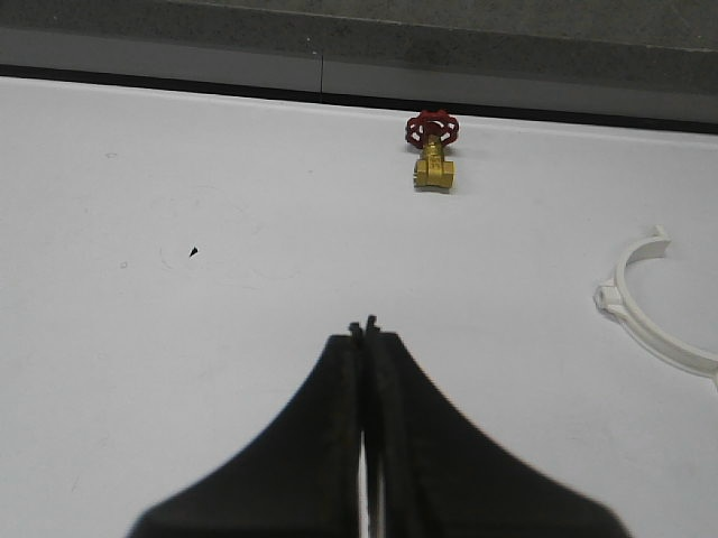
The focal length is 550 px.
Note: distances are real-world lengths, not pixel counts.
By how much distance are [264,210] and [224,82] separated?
19.1cm

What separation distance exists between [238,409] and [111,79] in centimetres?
41.4

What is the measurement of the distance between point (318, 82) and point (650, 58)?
0.327m

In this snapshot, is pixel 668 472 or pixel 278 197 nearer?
pixel 668 472

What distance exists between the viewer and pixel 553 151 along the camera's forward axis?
56.2 centimetres

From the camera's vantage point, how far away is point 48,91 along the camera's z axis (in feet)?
1.871

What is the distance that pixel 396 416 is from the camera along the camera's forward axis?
0.280 feet

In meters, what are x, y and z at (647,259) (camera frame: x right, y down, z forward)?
(0.241, 0.013, 0.464)

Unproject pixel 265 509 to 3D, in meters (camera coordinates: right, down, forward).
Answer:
(-0.010, 0.028, 0.059)

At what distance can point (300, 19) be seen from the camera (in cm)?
52.4

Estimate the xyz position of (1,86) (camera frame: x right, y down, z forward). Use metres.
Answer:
(-0.368, -0.162, 0.569)

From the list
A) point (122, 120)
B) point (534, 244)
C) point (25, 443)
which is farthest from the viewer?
point (122, 120)

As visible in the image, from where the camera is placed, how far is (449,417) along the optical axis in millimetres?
86

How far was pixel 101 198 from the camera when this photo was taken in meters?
0.468

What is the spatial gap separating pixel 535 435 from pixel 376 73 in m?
0.381

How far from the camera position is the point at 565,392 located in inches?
14.62

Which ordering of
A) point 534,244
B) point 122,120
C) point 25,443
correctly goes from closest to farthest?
point 25,443 < point 534,244 < point 122,120

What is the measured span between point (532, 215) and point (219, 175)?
0.284 m

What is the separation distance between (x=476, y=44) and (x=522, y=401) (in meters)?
0.343

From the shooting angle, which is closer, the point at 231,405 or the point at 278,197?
the point at 231,405

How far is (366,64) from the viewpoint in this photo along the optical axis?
1.840 feet

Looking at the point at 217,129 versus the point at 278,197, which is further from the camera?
the point at 217,129

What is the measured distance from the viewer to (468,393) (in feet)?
1.202
